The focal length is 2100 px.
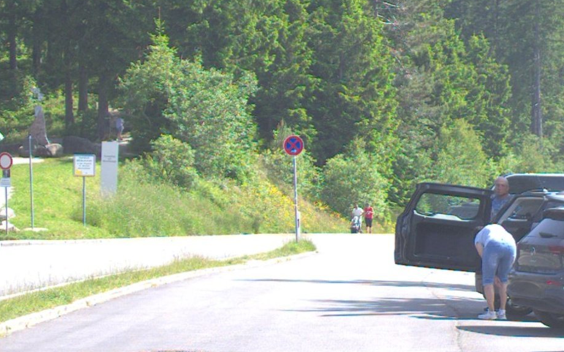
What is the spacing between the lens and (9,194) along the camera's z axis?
262ft

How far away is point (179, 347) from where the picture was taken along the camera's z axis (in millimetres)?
20130

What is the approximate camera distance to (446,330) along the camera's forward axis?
883 inches

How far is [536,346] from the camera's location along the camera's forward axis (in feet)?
67.3

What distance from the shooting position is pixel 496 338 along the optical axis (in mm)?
21611

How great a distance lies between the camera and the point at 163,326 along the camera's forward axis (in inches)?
891

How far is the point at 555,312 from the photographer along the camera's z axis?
23.5 meters
